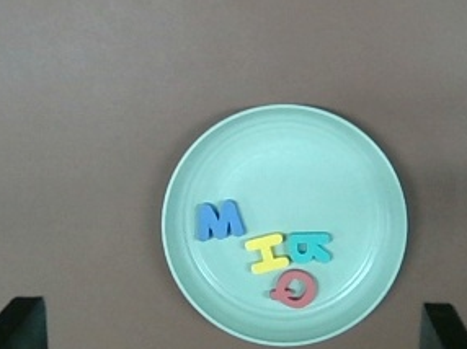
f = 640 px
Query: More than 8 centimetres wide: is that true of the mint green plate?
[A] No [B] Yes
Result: [B] Yes
